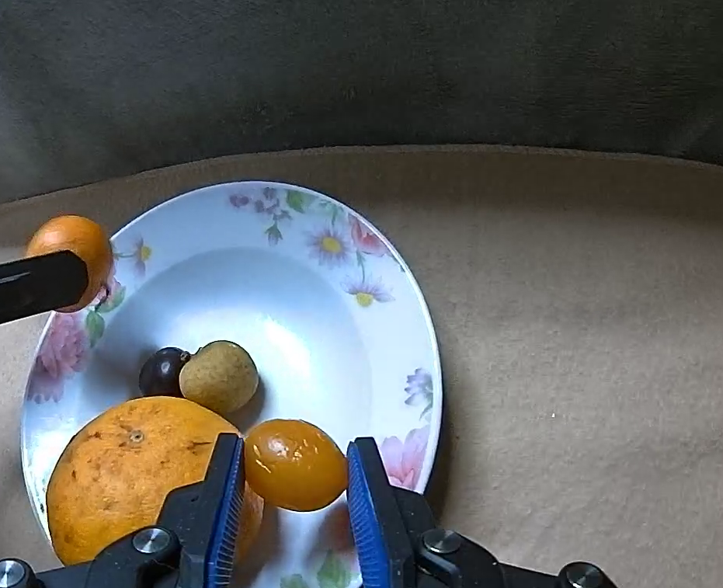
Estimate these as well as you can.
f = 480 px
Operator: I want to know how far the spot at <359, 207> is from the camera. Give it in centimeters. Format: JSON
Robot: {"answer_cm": 20.1}
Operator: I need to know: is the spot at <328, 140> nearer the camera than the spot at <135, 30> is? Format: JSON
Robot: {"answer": false}
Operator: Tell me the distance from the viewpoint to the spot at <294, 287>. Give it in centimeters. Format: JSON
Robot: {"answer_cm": 18.6}
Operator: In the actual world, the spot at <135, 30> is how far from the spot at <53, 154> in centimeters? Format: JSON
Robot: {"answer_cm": 9.9}
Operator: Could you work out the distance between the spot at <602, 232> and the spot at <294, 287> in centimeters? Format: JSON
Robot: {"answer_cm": 12.5}
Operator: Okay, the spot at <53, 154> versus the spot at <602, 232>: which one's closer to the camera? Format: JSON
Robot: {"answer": "spot at <602, 232>"}
